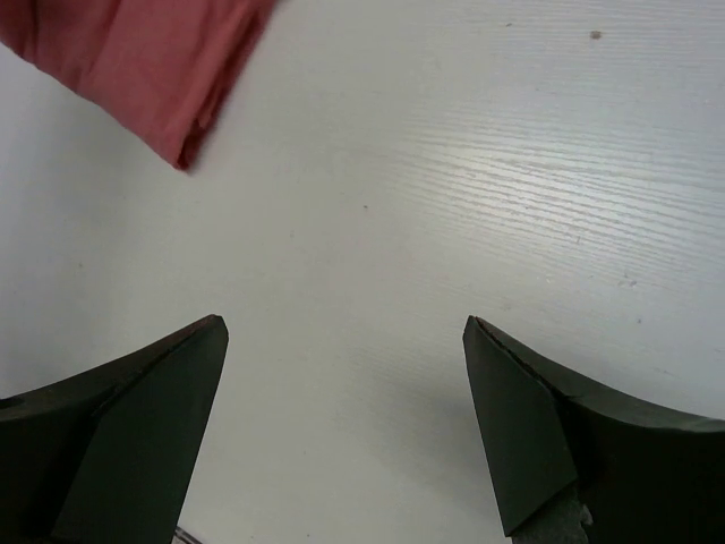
[INFO] closer one (the red t-shirt @ (136, 57), the spot at pixel (377, 83)): the spot at pixel (377, 83)
[INFO] closer one (the spot at pixel (64, 103), the spot at pixel (477, 68)): the spot at pixel (477, 68)
[INFO] closer one (the spot at pixel (120, 371), the spot at pixel (377, 288)): the spot at pixel (120, 371)
[INFO] closer one (the spot at pixel (566, 245), the spot at pixel (235, 498)): the spot at pixel (566, 245)
